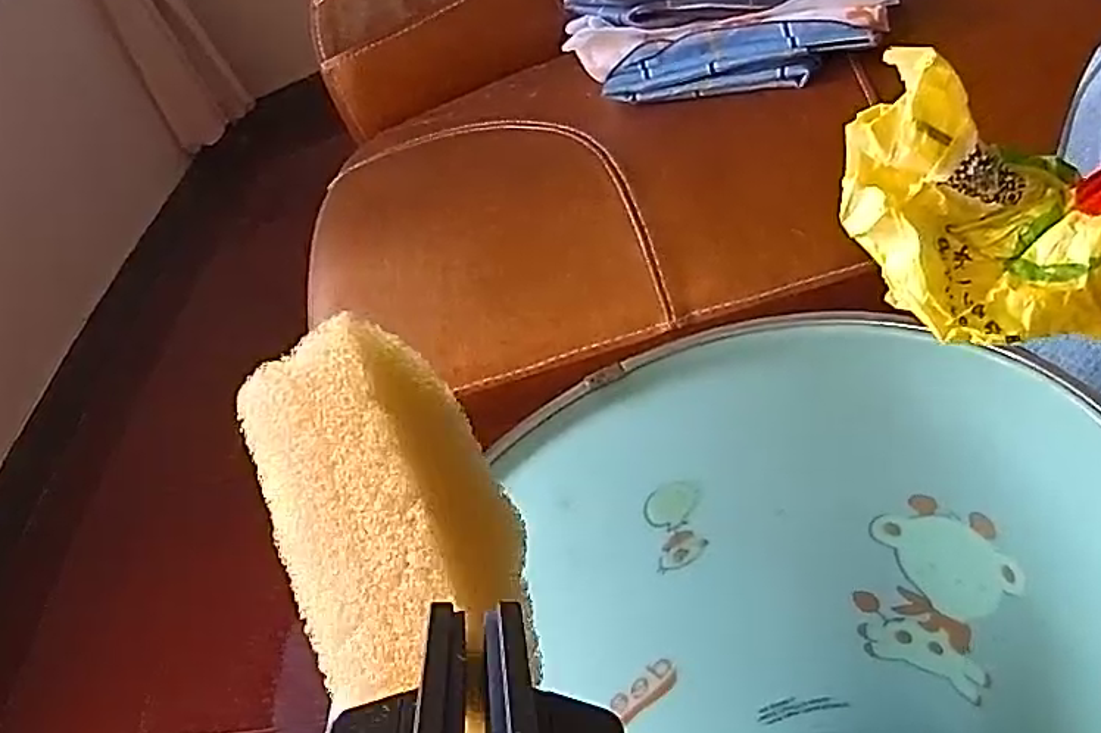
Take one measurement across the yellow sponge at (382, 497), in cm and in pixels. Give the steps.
Physical span ≈ 3.6 cm
Endpoints: (275, 539), (484, 459)
Span in pixels = √((484 - 275)² + (539 - 459)²) = 224 px
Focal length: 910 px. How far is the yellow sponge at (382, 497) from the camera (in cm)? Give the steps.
Depth = focal length × physical span / span in pixels = 910 × 3.6 / 224 = 14.6 cm
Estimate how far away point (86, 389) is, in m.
1.834
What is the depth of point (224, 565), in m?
1.290
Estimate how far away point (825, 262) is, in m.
0.734
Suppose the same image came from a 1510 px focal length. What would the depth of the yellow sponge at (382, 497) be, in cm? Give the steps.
Depth = focal length × physical span / span in pixels = 1510 × 3.6 / 224 = 24.3 cm
